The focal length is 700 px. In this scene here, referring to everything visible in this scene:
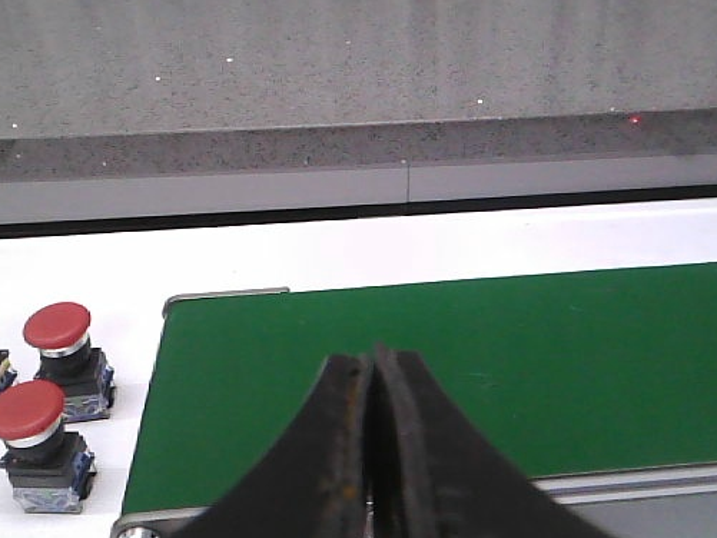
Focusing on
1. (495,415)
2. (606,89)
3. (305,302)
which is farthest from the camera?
(606,89)

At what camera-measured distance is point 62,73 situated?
0.675m

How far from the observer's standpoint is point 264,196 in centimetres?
62.7

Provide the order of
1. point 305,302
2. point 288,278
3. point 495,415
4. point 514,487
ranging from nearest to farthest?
point 514,487
point 495,415
point 305,302
point 288,278

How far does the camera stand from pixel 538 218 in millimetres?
628

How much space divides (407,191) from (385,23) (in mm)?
247

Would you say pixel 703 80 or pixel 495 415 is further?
pixel 703 80

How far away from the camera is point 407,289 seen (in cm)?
44.7

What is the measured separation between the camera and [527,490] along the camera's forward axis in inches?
2.99

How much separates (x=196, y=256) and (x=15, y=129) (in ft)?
0.589

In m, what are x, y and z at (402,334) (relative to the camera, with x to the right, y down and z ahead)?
(0.026, 0.038, 0.416)

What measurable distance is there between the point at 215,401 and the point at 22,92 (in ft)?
1.366

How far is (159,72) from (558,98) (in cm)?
37.4

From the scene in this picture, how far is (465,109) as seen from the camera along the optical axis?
591 millimetres

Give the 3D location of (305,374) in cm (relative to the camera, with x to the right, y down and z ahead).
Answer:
(-2.9, 5.8, 39.4)

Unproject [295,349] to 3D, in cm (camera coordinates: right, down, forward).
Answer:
(-3.6, 4.7, 40.9)

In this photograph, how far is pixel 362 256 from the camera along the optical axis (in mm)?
590

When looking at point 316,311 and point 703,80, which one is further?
point 703,80

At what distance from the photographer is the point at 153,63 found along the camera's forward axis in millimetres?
690

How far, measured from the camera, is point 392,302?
0.438 m

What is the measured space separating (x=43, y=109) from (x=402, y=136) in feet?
1.026

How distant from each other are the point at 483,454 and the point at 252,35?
0.733 meters

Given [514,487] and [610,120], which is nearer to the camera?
[514,487]
